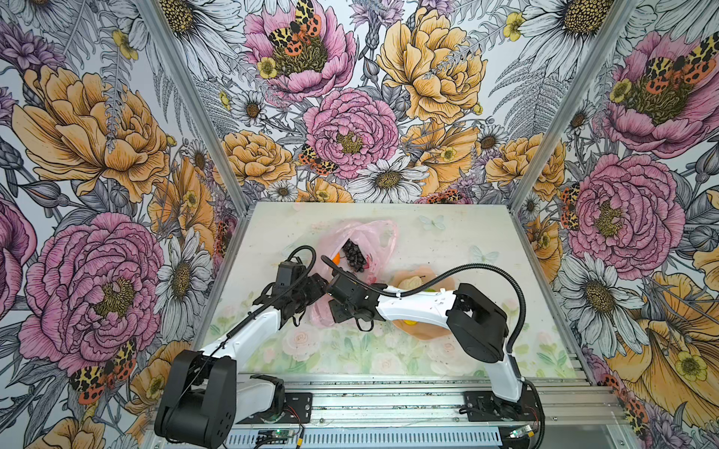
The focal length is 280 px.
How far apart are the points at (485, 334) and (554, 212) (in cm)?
73.9
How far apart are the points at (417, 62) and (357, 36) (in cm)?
18.8
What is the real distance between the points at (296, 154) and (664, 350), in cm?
118.6
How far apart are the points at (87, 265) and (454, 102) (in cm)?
104.7
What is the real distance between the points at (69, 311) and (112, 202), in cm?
23.4
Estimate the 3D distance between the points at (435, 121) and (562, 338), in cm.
81.8
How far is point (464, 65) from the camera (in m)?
0.853
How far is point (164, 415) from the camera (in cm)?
41.4
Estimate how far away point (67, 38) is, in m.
0.539
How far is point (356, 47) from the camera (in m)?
0.817
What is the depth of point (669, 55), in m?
0.634
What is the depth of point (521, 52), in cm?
82.6
